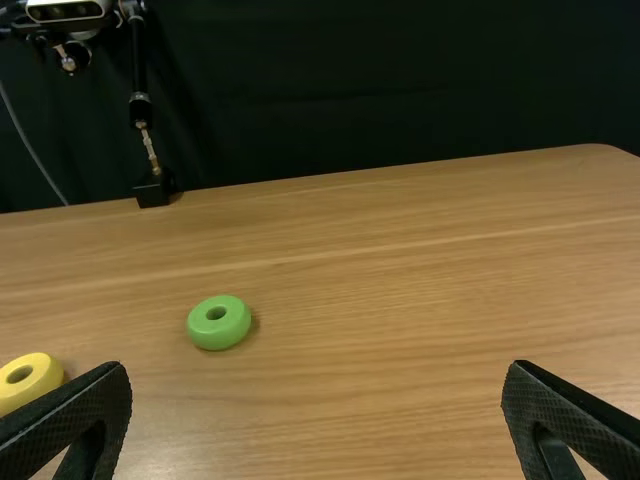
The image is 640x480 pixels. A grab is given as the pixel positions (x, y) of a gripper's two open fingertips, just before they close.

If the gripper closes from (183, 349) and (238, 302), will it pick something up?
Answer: Yes

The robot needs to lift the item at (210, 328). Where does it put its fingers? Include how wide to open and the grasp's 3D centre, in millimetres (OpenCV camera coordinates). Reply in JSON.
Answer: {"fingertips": [[178, 344], [263, 313]], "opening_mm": 75, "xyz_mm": [-78, 74, 332]}

